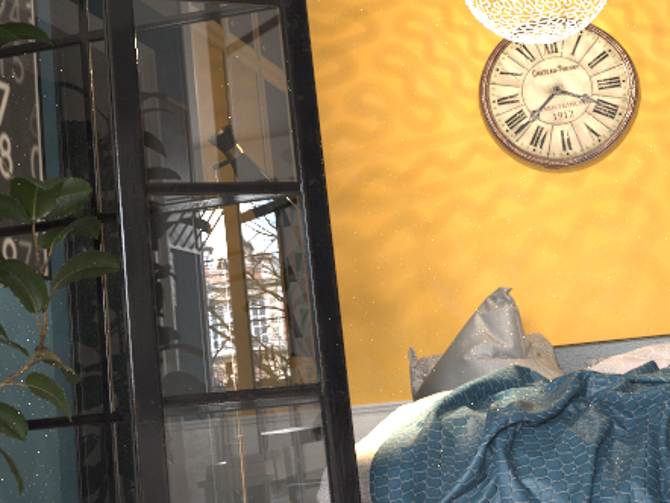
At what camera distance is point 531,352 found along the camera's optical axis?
5526mm

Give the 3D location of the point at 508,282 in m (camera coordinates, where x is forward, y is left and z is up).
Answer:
(6.38, -0.80, -0.13)

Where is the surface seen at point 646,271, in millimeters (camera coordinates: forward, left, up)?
(6232, -1394, -80)

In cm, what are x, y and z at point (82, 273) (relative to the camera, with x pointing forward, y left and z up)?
(379, 71, -6)

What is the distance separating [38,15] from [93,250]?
2.91ft

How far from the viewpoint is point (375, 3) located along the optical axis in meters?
6.64

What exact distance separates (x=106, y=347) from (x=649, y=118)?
3.24 m

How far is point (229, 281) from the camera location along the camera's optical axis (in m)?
3.66

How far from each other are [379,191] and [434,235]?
34 cm

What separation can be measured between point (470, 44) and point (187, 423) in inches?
136

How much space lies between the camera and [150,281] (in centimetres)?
353

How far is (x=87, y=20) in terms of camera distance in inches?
161

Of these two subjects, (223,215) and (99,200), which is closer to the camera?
(223,215)

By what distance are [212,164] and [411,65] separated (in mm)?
3043

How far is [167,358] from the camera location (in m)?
3.54

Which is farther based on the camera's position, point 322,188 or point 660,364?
point 660,364

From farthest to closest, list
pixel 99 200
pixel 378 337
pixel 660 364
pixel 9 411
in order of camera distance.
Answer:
pixel 378 337, pixel 660 364, pixel 99 200, pixel 9 411

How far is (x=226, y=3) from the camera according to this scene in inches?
149

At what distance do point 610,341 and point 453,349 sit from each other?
3.20 feet

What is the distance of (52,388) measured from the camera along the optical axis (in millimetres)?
3484

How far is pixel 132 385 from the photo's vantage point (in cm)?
347

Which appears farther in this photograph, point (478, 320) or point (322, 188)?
point (478, 320)

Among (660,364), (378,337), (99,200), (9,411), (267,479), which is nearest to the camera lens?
(9,411)
